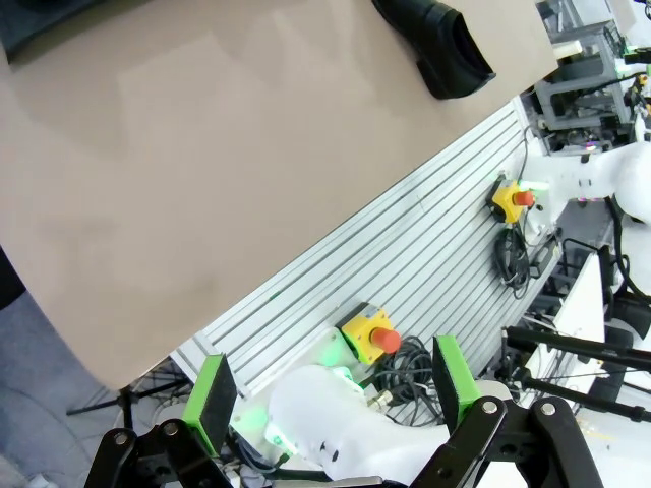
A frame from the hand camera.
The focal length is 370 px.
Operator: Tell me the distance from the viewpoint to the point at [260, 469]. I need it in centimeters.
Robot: ~56.1 centimeters.
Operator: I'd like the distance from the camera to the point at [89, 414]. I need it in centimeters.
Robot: ~104.2 centimeters.
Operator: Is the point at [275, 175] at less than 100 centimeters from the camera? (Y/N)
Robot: Y.
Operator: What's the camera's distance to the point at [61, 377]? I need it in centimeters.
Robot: ~99.6 centimeters.
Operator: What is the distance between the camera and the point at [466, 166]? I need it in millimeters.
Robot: ~791 millimeters.
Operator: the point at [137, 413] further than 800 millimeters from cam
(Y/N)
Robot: Y.
